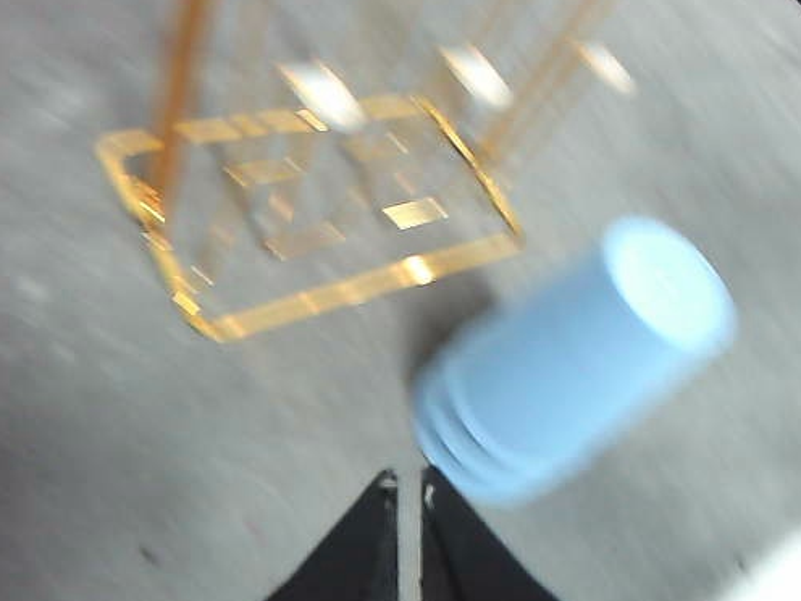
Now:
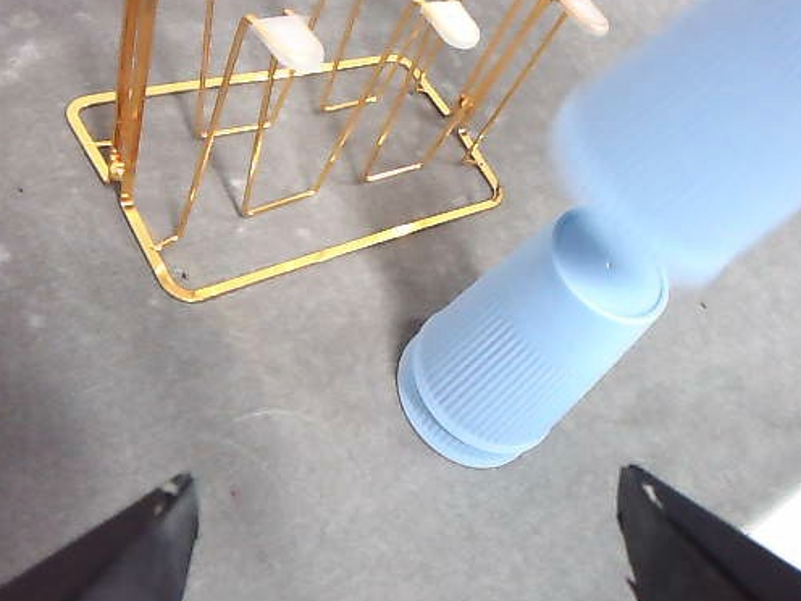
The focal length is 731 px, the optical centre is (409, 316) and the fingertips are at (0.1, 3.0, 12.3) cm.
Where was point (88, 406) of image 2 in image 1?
[115, 438]
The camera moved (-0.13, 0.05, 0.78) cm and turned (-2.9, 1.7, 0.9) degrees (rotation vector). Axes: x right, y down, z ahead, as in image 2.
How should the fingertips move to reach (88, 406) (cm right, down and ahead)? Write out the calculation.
Same point in image 1: (115, 438)
Lens distortion: small
Without the rotation = (115, 438) rotated by (2.9, -1.7, -0.9) degrees = (93, 406)
Disparity in x = 93 − 88 = 5 px, too small to triangulate
Estimated depth ≈ 31.3 cm
Right of the camera = (x − centre x) × depth ÷ focal length = (88 − 409) × 31.3 ÷ 731 = -13.7 cm
Down from the camera = (y − centre y) × depth ÷ focal length = (406 − 316) × 31.3 ÷ 731 = 3.9 cm
From the fingertips = (right, down, depth) − fingertips = (-13.7, 3.9, 31.3) − (0.1, 3.0, 12.3) = (-13.8, 0.9, 19.0) cm
Would the fingertips close on that exact spot? no
